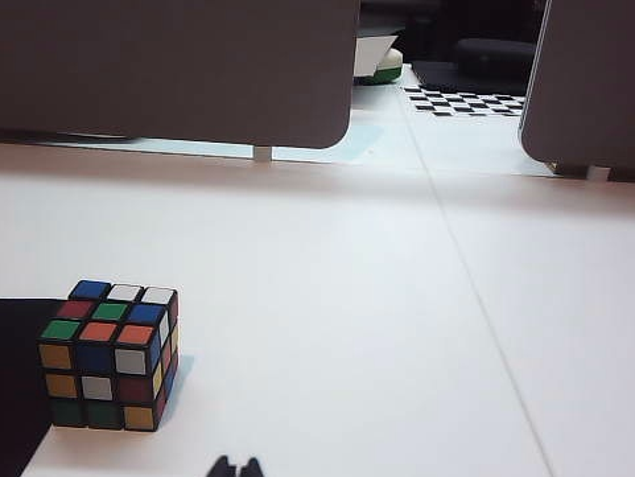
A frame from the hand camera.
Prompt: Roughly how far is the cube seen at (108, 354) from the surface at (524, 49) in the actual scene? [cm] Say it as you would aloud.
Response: One hundred thirteen centimetres

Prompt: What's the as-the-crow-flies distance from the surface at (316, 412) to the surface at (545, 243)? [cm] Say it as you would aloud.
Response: Thirty-three centimetres

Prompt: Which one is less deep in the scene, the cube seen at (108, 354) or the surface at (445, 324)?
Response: The cube seen at (108, 354)

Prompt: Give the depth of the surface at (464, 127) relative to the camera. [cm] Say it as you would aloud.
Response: Ninety-four centimetres

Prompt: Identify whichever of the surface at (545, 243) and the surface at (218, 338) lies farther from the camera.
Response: The surface at (545, 243)

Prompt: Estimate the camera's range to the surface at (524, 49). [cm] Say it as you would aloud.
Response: One hundred twenty-one centimetres

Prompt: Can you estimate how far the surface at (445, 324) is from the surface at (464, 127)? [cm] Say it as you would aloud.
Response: Fifty-seven centimetres

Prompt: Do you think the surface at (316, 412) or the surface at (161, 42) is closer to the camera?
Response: The surface at (316, 412)

